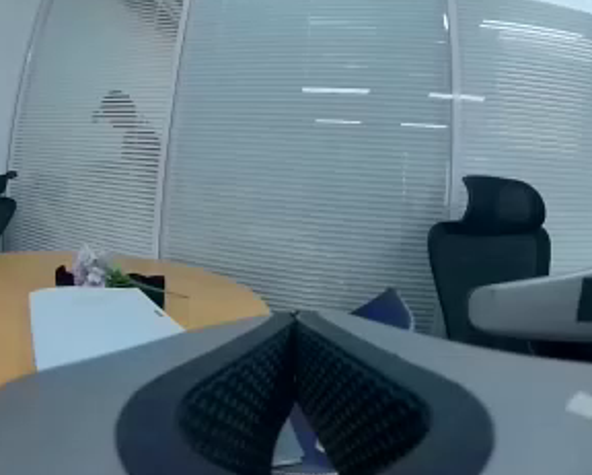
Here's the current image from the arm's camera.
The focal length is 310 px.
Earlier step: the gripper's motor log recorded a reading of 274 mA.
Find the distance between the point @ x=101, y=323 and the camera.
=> 20.0 inches
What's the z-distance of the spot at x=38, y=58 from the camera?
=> 48.5 inches
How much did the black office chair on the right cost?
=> I can't tell the chair's price from a photo.
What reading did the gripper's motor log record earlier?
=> The motor log recorded 274 mA.
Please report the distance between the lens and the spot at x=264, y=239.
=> 45.2 inches
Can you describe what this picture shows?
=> A gripper with two dark textured fingers is in the foreground of an office, with a wooden table holding flowers and a white sheet-like object on the left, a black chair on the right, and glass panels with blinds behind.
